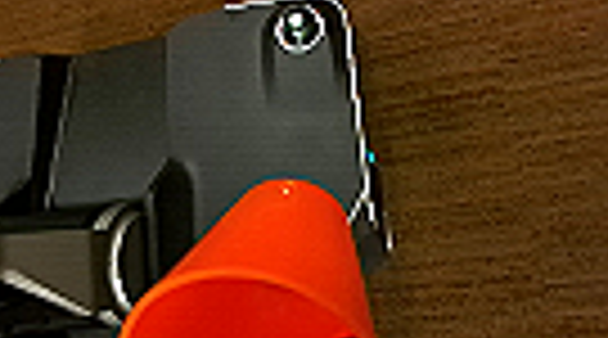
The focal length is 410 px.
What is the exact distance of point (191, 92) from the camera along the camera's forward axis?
1.621 feet

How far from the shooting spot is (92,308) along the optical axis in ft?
1.156

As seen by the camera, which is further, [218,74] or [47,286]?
[218,74]

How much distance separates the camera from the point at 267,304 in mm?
177

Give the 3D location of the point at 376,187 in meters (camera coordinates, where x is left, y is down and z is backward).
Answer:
(-0.082, 0.021, -0.464)

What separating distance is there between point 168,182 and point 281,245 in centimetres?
33.2

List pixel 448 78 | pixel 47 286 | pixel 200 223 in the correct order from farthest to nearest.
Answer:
pixel 448 78 → pixel 200 223 → pixel 47 286

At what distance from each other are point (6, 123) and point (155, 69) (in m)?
0.211

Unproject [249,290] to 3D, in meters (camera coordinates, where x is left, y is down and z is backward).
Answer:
(0.023, 0.053, -0.174)

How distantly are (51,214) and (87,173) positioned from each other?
0.118m

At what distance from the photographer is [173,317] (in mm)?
151

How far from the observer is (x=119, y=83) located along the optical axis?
0.574m

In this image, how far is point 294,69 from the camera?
469mm

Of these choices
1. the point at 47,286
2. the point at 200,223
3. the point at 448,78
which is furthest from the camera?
the point at 448,78

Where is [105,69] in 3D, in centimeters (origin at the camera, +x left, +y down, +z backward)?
(28.6, -14.3, -58.9)

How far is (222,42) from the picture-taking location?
1.639 feet

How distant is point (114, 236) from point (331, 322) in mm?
283

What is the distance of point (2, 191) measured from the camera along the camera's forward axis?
52.2cm

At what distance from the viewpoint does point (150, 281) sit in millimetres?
407

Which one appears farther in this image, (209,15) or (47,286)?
(209,15)

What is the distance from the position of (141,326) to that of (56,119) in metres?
0.529

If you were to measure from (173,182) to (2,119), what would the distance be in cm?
29.3

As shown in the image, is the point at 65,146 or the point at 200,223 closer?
the point at 200,223
